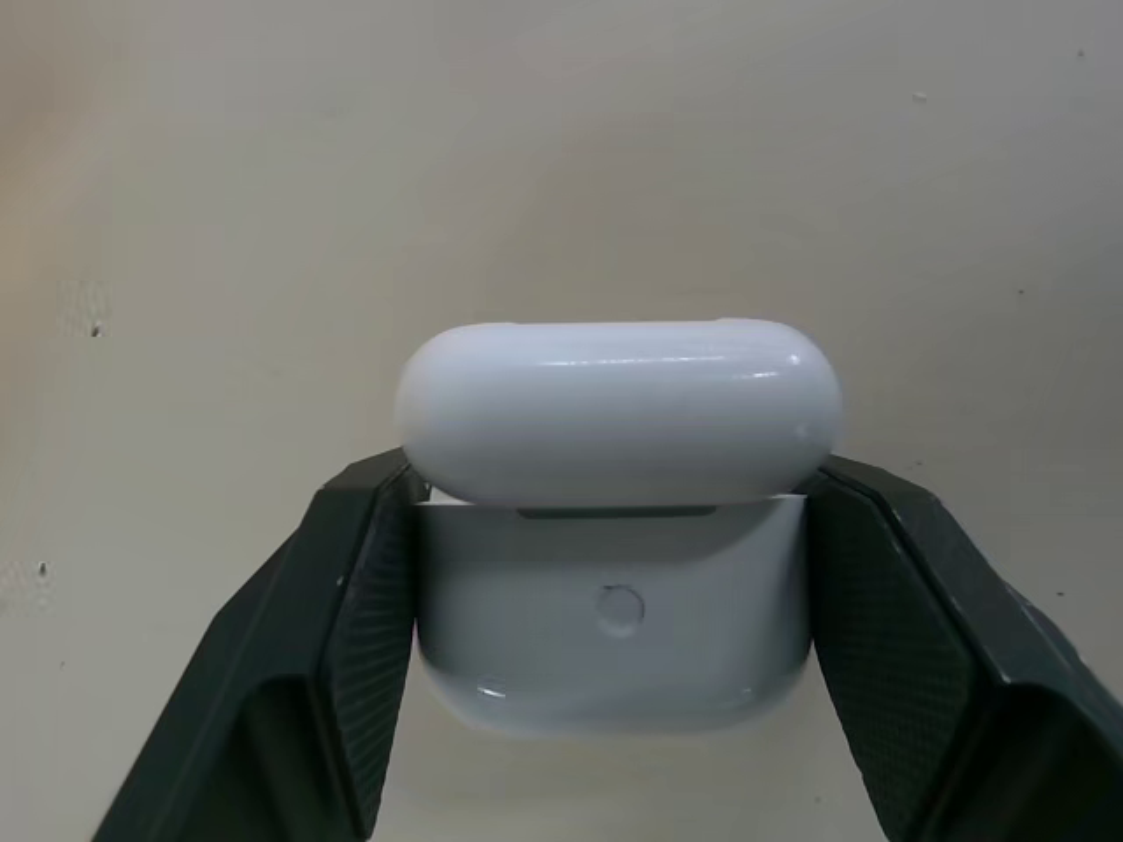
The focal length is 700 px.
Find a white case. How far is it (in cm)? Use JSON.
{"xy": [616, 534], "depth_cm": 8.2}
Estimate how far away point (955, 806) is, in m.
0.062
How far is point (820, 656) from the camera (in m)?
0.087
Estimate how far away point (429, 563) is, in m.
0.086
